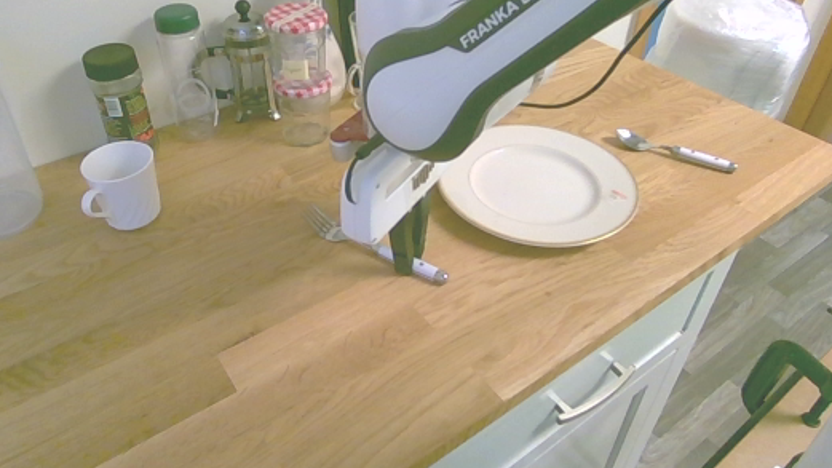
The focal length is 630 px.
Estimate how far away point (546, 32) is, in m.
0.362
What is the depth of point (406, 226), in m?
0.657
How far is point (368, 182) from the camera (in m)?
0.554
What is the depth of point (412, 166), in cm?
61.5
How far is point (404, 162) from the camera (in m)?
0.593
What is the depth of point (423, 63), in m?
0.411
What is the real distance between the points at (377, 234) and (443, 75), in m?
0.220
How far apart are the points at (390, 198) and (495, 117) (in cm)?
16.8
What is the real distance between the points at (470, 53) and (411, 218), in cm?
29.1
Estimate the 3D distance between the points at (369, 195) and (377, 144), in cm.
4.8
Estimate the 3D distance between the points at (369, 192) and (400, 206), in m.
0.064
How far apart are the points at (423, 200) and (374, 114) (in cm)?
23.7
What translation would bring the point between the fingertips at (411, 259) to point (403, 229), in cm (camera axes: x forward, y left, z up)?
-4.8, 1.2, 3.9
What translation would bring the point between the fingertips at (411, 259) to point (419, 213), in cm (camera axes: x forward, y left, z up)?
-4.2, -0.5, 5.5
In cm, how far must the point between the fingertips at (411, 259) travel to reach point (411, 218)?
7.6
